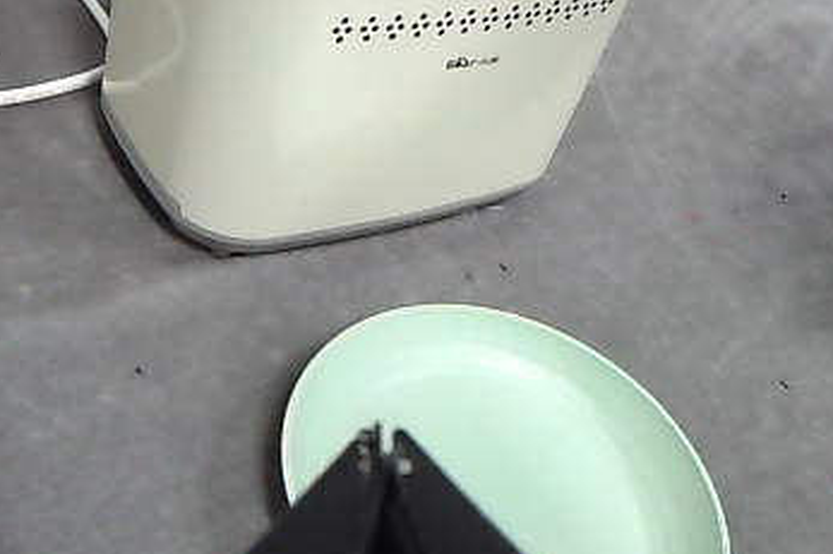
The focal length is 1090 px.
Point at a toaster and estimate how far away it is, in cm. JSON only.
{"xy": [325, 75], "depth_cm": 47.2}
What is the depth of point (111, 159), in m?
0.582
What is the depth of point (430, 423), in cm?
50.0
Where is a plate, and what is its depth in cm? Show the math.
Pixel: (560, 447)
Edges: (310, 363), (729, 550)
Size in pixels = √((729 − 310)² + (550 − 363)²) = 459 px
Actual size ≈ 20.0 cm
Depth = focal length × actual size / size in pixels = 1090 × 20.0 / 459 = 47.5 cm
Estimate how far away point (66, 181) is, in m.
0.561
